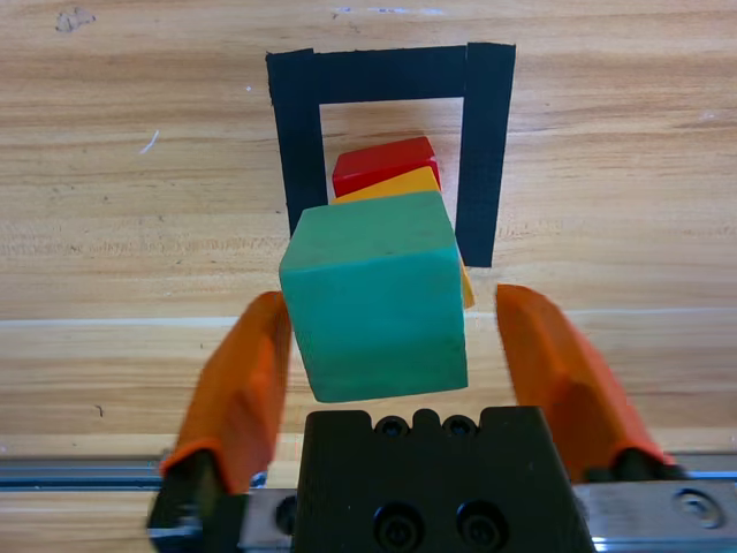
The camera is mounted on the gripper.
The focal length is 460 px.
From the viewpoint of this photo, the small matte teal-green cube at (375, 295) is 10.9 cm away.
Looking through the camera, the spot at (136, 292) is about 24.5 cm away.
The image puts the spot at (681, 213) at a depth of 21.7 cm.
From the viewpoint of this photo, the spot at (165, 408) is 28.6 cm away.
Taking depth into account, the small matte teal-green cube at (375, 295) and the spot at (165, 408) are 23.3 cm apart.
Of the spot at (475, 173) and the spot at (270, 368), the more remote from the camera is the spot at (475, 173).
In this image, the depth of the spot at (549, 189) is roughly 21.2 cm.
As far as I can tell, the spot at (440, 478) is 7.2 cm from the camera.
